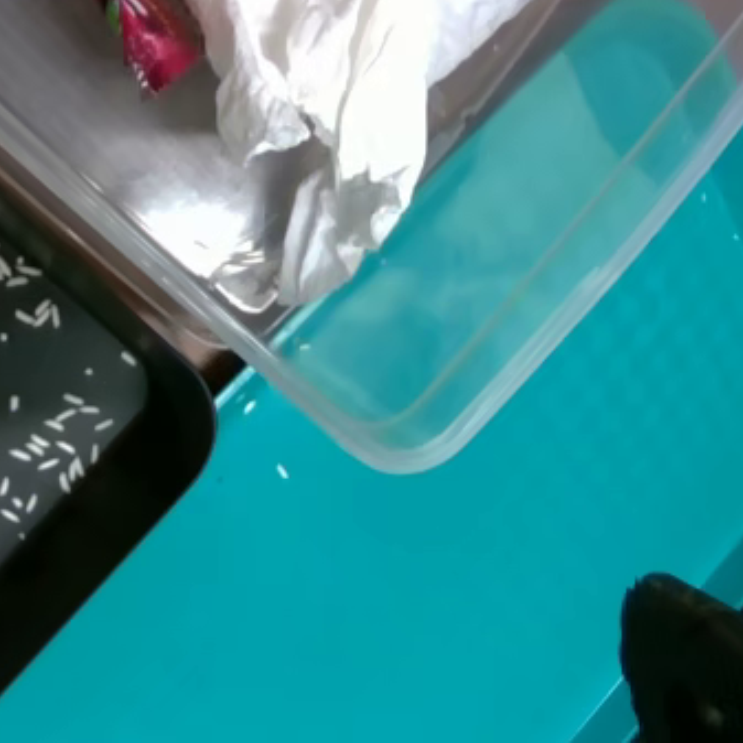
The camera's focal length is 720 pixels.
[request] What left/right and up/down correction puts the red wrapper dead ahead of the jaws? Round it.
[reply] Left: 3 cm and up: 6 cm
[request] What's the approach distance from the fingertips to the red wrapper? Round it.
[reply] 10 cm
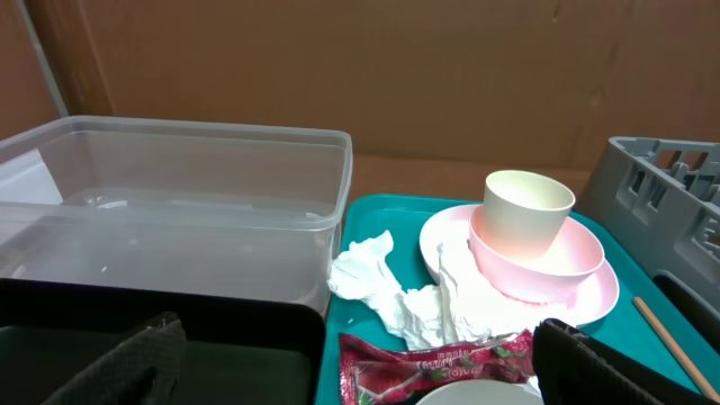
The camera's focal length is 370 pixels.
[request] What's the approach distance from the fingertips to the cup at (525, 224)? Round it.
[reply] 20 cm
